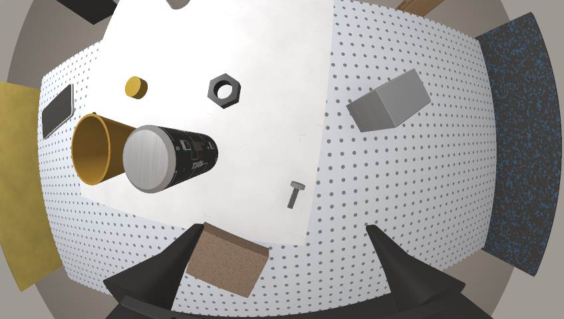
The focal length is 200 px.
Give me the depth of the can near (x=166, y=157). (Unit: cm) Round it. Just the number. 13
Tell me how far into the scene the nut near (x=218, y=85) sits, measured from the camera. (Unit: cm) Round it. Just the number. 25
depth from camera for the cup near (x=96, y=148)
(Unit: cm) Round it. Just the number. 19
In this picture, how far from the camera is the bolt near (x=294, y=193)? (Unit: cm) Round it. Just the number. 26
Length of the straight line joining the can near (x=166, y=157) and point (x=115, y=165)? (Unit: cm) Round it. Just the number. 11
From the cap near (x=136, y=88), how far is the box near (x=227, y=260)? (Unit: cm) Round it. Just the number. 28
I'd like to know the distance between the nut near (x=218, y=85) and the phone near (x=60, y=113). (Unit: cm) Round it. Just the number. 37
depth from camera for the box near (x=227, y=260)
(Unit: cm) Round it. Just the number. 25
